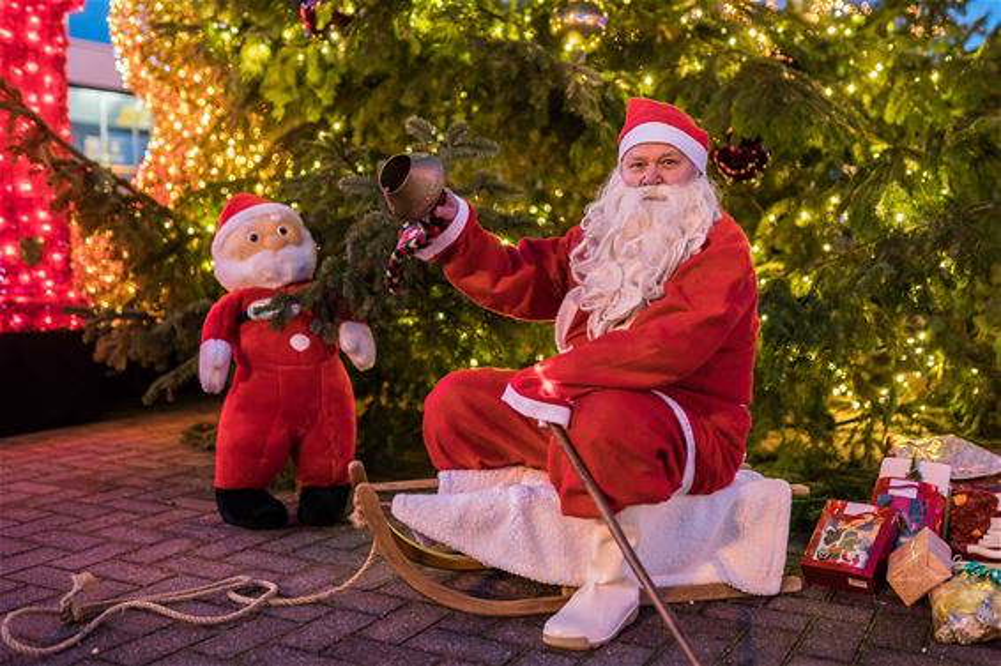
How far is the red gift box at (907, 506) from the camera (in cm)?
355.3
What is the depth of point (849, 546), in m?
3.396
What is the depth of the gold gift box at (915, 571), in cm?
321.1
